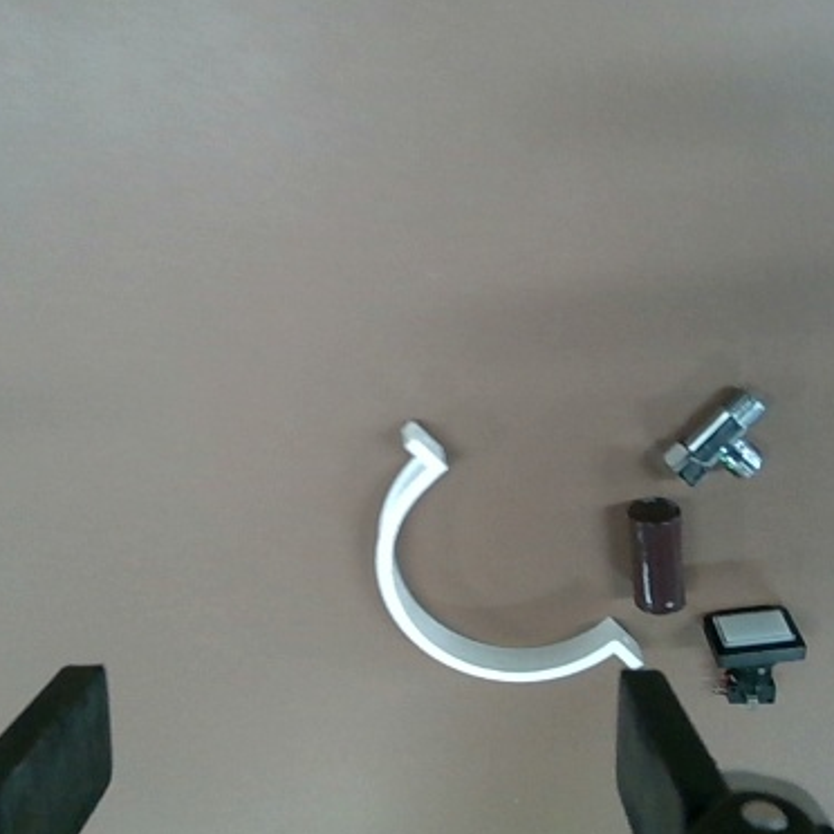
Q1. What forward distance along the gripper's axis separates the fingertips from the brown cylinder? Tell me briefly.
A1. The brown cylinder is 31.6 centimetres ahead.

